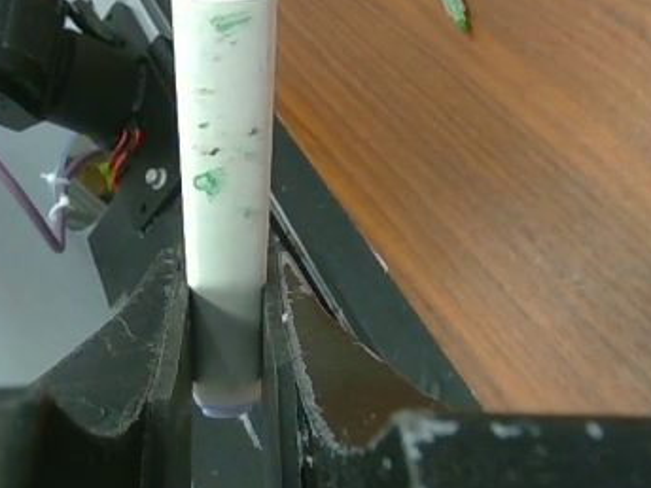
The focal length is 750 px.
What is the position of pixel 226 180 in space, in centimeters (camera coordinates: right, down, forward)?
(-1.4, -0.9, 10.7)

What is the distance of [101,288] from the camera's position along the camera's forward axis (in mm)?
473

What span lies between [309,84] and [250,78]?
0.988ft

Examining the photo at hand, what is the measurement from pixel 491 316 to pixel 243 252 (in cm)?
19.4

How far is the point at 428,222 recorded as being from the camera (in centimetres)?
32.1

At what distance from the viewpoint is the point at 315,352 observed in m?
0.096

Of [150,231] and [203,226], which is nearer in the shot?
[203,226]

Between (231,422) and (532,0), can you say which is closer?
(532,0)

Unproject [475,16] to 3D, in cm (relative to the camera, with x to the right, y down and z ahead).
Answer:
(6.6, -10.0, 32.8)

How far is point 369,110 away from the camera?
0.358 m

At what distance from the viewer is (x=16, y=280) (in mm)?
559

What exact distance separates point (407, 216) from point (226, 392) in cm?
20.7

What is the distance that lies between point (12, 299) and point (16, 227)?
63mm

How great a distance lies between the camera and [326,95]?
38.1cm

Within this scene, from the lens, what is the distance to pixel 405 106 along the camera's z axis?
1.126ft

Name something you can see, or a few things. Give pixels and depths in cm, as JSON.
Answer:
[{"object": "white pen", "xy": [226, 127], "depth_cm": 10.1}]

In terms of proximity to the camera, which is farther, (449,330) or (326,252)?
(326,252)

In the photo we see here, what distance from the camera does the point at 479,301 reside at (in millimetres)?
298
